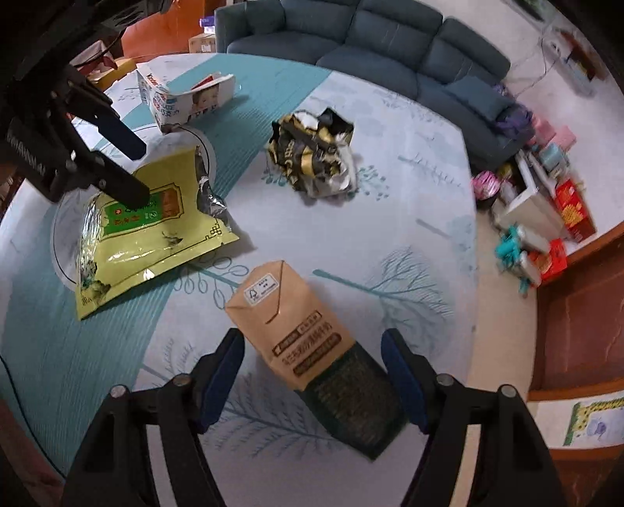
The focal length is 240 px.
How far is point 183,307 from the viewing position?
0.144 metres

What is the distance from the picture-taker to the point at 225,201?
178mm

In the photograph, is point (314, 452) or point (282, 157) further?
point (282, 157)

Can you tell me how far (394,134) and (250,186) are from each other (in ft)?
0.641

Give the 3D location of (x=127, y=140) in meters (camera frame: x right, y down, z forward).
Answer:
(-0.162, -0.112, 0.137)

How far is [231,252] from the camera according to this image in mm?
164

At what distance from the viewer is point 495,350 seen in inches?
35.72

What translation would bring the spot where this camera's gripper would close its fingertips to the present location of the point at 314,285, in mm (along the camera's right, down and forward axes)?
(0, -25, 37)

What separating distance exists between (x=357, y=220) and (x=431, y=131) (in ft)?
0.766

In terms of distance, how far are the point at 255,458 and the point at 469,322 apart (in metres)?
0.205

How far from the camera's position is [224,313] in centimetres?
14.8

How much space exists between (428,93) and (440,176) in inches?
48.47

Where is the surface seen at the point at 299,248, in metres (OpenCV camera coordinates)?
(-0.010, -0.015, 0.175)

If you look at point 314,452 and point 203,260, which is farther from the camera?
point 203,260

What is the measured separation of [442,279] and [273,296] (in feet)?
0.496

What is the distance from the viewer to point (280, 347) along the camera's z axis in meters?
0.113

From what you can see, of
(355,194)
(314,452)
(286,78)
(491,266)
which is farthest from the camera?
(491,266)

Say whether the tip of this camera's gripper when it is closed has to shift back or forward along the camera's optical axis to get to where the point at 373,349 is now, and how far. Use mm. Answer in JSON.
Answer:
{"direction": "forward", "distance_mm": 28}

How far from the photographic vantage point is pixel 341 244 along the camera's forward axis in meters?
0.182

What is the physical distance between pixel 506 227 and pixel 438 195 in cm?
141.2

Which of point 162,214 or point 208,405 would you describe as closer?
point 208,405

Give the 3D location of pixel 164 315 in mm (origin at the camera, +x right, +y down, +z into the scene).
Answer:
(-102, 32, 139)

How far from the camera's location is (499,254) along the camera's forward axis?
1106mm

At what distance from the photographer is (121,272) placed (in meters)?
0.127

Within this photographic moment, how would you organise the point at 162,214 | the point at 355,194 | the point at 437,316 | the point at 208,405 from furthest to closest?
the point at 355,194, the point at 437,316, the point at 162,214, the point at 208,405

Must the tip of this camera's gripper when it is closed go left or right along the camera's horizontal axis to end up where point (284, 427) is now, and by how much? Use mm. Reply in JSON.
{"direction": "left", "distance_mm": 20}

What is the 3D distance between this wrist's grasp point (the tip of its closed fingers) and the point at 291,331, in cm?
1.9
